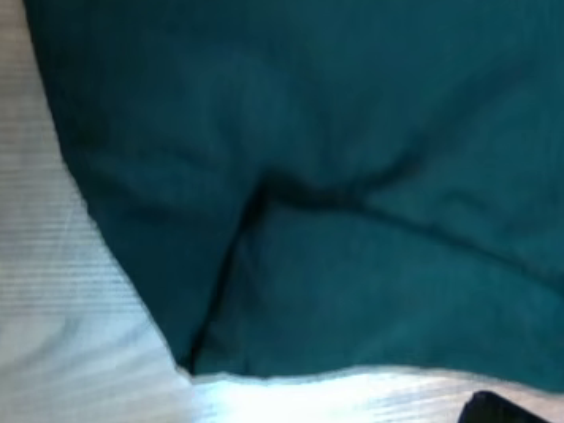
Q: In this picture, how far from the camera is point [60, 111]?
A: 5.7 in.
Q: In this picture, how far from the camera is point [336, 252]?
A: 7.2 in.
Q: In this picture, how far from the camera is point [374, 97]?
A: 6.3 in.
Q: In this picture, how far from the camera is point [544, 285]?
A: 8.1 in.
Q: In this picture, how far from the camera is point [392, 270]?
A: 7.5 in.
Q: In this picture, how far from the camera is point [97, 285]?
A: 6.9 in.
